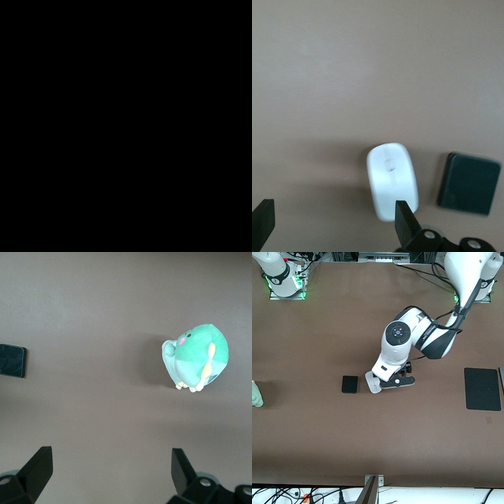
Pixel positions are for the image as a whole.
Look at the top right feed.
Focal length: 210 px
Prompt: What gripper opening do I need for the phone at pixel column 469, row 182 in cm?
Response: Approximately 7.7 cm.

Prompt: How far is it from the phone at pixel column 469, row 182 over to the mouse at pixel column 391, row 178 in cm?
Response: Approximately 11.6 cm.

